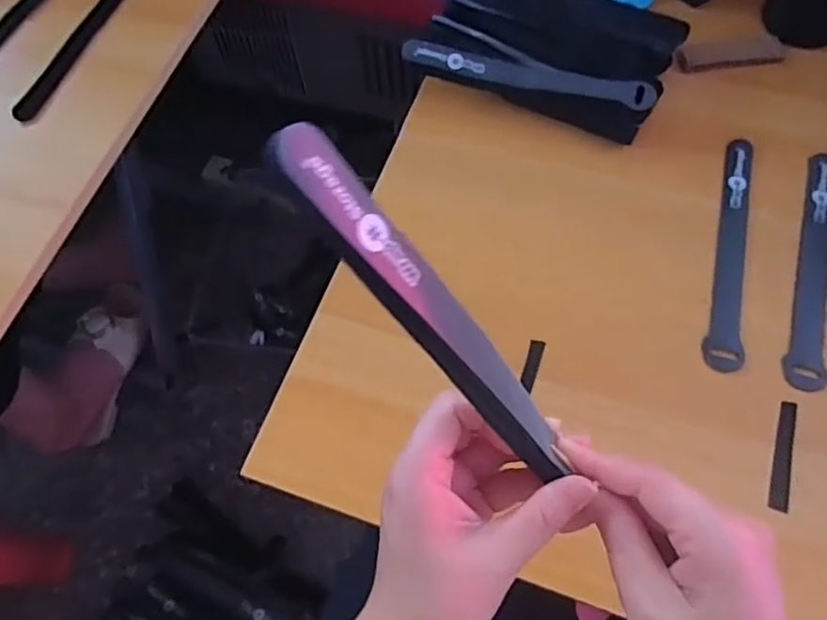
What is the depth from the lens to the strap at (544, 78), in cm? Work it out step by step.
Opposite edges: (401, 52), (657, 99)
Real size across the line of sight ≈ 20.6 cm
Size in the image = √((657 - 401)² + (99 - 52)²) = 260 px
Focal length ≈ 630 px
Depth = focal length · real size / size in the image = 630 · 20.6 / 260 = 49.9 cm
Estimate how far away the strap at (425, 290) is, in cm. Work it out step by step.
Opposite edges: (282, 131), (559, 478)
Real size across the line of sight ≈ 16.7 cm
Size in the image = √((559 - 282)² + (478 - 131)²) = 444 px
Depth = focal length · real size / size in the image = 630 · 16.7 / 444 = 23.7 cm
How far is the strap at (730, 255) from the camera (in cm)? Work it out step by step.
Opposite edges: (731, 140), (721, 372)
Real size across the line of sight ≈ 16.4 cm
Size in the image = √((731 - 721)² + (372 - 140)²) = 232 px
Depth = focal length · real size / size in the image = 630 · 16.4 / 232 = 44.5 cm
